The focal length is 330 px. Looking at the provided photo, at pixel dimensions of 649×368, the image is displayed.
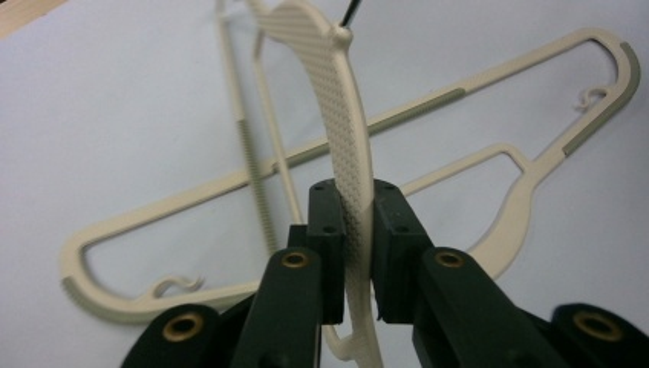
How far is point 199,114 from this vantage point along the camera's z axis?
0.25 meters

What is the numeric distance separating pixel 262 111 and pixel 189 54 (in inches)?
3.56

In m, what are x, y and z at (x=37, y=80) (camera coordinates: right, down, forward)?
(-0.231, -0.083, 0.266)

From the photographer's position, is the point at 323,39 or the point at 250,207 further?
the point at 250,207

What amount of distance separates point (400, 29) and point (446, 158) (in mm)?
127

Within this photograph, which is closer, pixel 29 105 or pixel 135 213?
pixel 135 213

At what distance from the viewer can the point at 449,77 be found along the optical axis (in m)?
0.25

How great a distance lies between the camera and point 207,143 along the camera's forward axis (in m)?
0.23

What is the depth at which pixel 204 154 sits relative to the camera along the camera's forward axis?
0.752ft

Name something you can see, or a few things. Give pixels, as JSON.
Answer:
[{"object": "cream hanger", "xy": [337, 98]}]

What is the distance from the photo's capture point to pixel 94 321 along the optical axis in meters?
0.18

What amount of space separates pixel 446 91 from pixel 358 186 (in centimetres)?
18.6

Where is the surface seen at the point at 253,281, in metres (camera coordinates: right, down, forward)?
(-0.040, 0.055, 0.188)

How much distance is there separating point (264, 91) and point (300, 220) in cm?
11.0

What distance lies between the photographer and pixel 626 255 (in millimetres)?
189

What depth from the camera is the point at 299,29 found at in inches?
3.95

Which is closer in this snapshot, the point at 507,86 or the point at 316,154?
the point at 316,154

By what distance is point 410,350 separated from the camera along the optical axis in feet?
0.56
